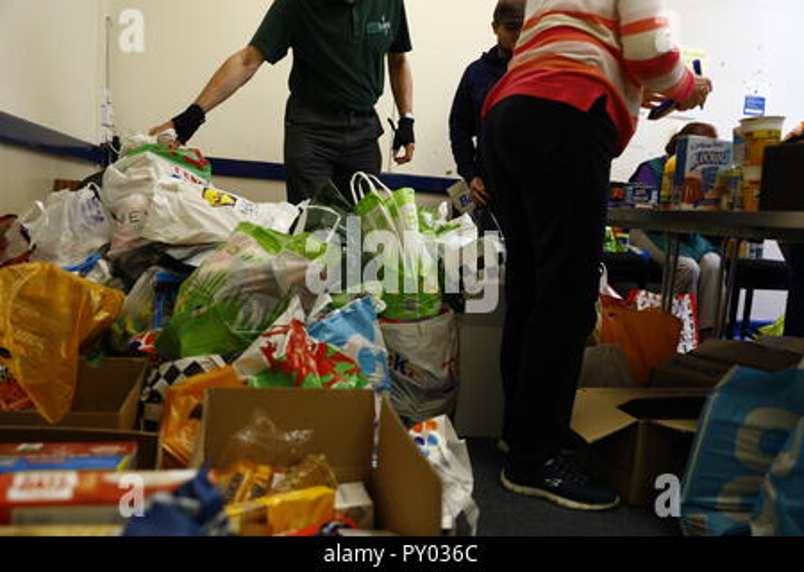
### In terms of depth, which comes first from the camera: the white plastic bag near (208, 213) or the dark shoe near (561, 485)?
dark shoe

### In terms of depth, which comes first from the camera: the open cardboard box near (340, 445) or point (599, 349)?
open cardboard box near (340, 445)

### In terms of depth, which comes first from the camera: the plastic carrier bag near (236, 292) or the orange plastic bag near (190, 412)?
orange plastic bag

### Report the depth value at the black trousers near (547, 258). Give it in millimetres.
1888

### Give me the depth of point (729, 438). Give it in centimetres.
172.4

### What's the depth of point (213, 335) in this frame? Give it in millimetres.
2060

